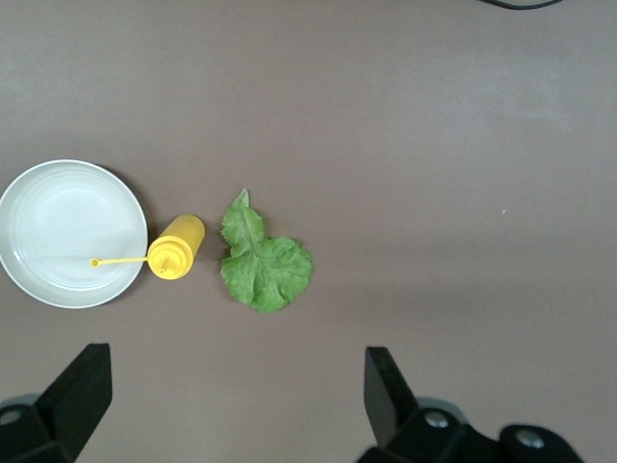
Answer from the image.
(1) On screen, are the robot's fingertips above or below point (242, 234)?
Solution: below
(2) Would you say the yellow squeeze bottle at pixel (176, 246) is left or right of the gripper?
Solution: left
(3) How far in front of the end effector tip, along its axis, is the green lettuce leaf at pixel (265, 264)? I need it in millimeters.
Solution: about 418 millimeters
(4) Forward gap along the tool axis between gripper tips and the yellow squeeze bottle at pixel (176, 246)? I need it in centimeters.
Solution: about 28.4 centimeters
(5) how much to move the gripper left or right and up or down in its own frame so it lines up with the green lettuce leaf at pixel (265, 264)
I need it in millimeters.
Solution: right: 9 millimeters, then down: 77 millimeters
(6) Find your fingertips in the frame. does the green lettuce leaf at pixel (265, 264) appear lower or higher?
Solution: higher
